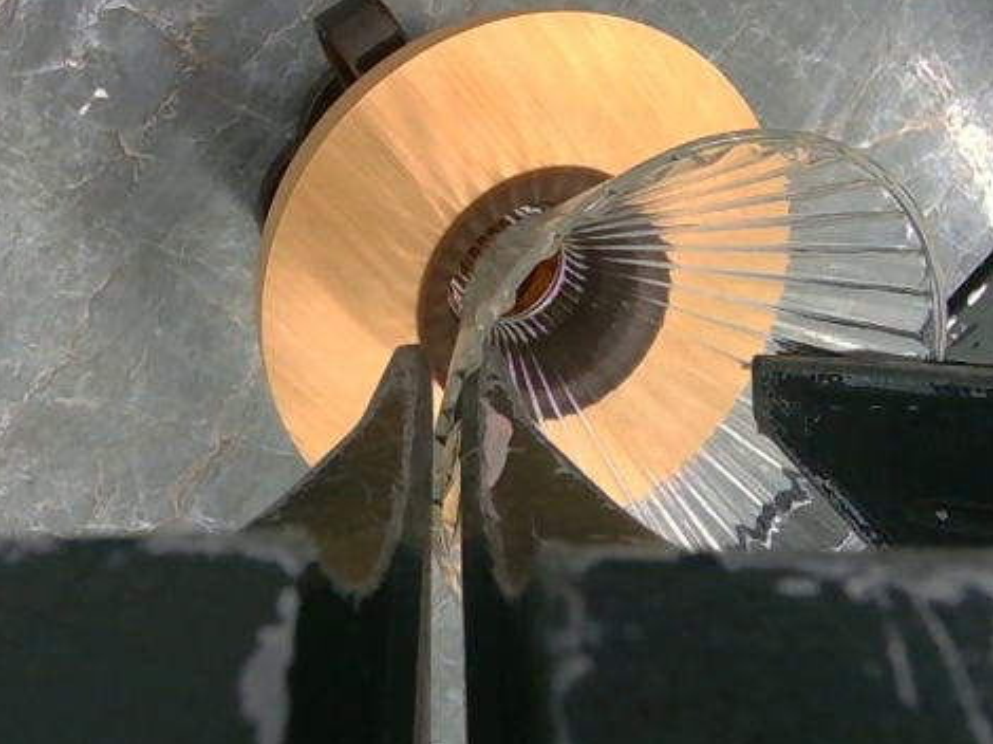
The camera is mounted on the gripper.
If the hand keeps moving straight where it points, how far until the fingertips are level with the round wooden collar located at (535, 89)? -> Approx. 6 centimetres.
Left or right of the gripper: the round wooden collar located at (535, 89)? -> Confirmed: right.
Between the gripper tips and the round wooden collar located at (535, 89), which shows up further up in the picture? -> In the picture, the round wooden collar located at (535, 89) appears further up.
